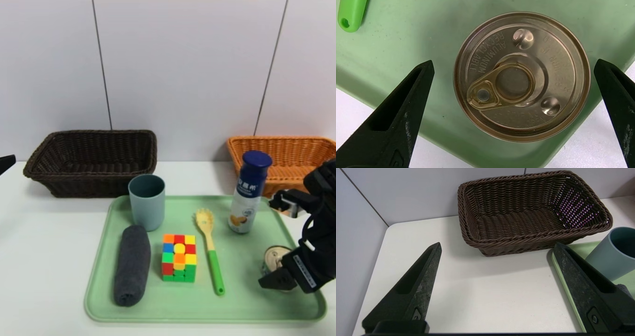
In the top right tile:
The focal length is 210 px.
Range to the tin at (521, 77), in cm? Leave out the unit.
10.6
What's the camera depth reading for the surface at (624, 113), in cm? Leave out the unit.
9.1
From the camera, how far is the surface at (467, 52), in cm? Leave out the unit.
11.1
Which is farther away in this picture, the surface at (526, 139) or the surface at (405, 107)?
surface at (526, 139)
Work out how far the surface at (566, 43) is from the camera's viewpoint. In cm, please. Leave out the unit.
10.3
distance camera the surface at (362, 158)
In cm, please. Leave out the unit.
6.9
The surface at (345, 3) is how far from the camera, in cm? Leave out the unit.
13.2
